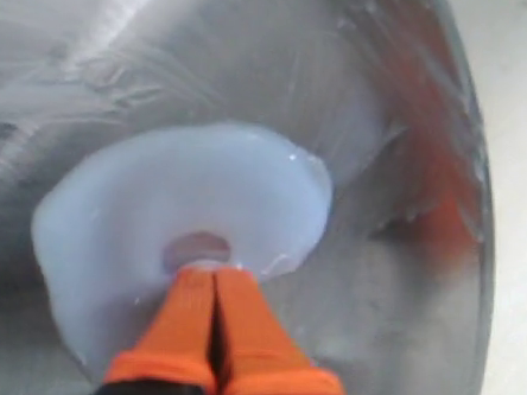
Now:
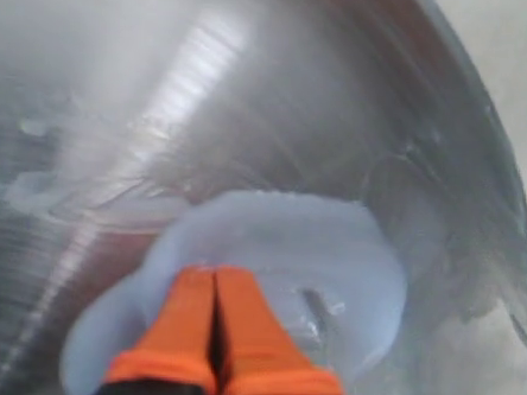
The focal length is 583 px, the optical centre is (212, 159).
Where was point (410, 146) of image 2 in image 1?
[343, 21]
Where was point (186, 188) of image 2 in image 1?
[90, 72]
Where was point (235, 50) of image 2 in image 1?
out of view
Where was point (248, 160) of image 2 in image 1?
[159, 40]
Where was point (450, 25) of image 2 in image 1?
out of view
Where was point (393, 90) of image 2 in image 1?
out of view
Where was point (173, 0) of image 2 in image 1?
out of view
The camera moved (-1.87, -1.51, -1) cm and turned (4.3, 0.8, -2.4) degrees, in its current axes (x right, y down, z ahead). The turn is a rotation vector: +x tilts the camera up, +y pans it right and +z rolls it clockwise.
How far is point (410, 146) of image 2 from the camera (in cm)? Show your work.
In image 1: (343, 21)
Lens distortion: small
With the camera's turn undone = (343, 21) rotated by (-4.3, -0.8, 2.4) degrees = (337, 72)
Shift in y = 72 - 146 = -74 px
Pixels from centre = 72 - 159 = -87 px
Depth = (focal length * move down - pixels from centre * move ahead) / shift = (583 * (-1.51) - (-87) * (-1)) / (-74) = (-880.33 - 87) / (-74) = -967.33 / (-74) = 13.1 cm
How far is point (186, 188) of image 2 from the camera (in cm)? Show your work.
In image 1: (90, 72)
Lens distortion: small
With the camera's turn undone = (90, 72) rotated by (-4.3, -0.8, 2.4) degrees = (85, 111)
Shift in x = 85 - 186 = -101 px
Pixels from centre = 85 - 212 = -127 px
Depth = (focal length * move right - pixels from centre * move ahead) / shift = (583 * (-1.87) - (-127) * (-1)) / (-101) = (-1090.21 - 127) / (-101) = -1217.21 / (-101) = 12.1 cm
